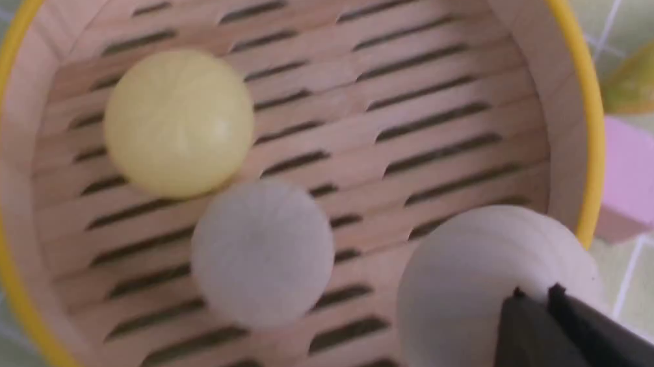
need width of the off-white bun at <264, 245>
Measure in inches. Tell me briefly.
Close to 2.0 in.
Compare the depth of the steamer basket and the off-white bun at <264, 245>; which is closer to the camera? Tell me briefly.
Going with the off-white bun.
